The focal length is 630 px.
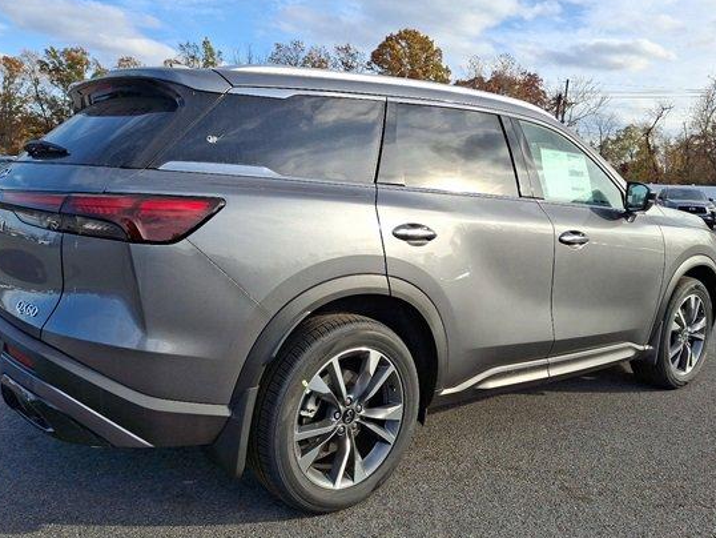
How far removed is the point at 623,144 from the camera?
6521 cm

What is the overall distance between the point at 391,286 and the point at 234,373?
0.76 m

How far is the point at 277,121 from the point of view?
263cm

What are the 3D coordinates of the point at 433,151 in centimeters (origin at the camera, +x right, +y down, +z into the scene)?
(37, -57, 307)

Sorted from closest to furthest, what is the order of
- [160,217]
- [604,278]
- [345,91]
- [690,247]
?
[160,217], [345,91], [604,278], [690,247]

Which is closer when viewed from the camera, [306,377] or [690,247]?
[306,377]

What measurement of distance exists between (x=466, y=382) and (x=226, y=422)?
4.14 feet

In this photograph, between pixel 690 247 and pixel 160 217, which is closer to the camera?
pixel 160 217

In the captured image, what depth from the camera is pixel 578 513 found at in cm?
279

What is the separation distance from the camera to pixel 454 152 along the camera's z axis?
316 centimetres

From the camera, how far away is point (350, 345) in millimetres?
2623

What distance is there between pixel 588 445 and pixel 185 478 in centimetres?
214

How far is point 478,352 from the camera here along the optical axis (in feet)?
10.2

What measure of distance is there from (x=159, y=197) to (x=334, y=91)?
39.5 inches

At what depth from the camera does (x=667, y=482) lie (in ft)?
10.2

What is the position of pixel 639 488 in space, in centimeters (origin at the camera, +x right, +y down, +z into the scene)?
(133, 103, 304)

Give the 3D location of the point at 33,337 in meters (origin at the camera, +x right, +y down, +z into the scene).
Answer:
(-1.23, 0.26, 2.38)

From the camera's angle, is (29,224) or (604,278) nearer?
(29,224)

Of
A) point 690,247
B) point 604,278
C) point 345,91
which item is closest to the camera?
point 345,91

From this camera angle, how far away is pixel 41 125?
5547cm

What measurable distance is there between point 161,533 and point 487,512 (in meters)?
1.36

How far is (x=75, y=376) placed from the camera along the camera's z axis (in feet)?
7.36

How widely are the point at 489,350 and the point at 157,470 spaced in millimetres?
1694
